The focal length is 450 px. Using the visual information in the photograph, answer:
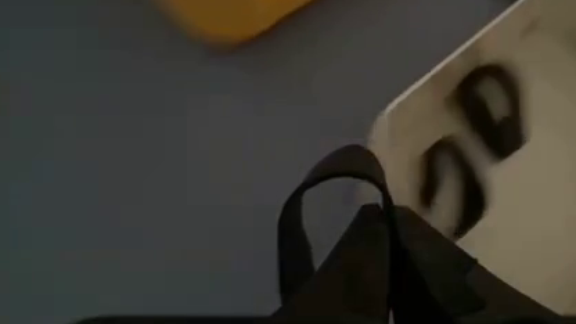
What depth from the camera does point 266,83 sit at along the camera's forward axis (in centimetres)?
24.6

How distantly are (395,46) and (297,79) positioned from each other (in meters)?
0.063

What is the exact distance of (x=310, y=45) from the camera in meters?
0.255

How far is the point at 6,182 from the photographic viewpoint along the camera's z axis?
0.731 feet

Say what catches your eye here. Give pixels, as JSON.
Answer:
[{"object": "black band", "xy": [313, 207]}]

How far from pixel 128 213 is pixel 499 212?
188 mm

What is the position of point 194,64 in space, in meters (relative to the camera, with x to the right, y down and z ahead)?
(-0.049, -0.052, 0.246)

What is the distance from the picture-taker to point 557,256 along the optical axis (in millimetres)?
228

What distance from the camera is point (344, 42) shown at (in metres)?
0.256

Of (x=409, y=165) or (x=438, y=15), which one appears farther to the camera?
(x=438, y=15)

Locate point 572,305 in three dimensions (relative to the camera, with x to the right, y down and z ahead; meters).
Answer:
(0.148, 0.075, 0.219)

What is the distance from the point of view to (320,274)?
0.070 m

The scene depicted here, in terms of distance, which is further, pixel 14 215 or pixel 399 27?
pixel 399 27

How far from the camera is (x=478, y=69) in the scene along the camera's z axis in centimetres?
23.9

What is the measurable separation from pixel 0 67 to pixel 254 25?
0.413ft

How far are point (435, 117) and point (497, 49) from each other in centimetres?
4.9

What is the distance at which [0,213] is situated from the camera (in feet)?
0.717

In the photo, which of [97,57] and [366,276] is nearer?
[366,276]
